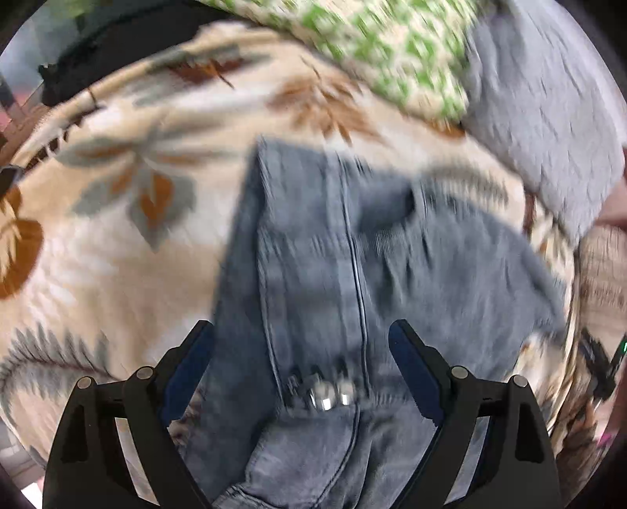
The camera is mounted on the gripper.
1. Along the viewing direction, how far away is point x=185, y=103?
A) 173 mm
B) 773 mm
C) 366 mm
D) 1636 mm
A
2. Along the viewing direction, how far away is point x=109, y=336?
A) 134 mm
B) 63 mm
A
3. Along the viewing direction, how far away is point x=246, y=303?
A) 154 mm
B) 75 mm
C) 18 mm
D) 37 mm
A
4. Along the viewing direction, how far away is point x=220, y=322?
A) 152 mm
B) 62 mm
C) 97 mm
A
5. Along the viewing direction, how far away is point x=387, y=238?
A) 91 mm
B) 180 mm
B
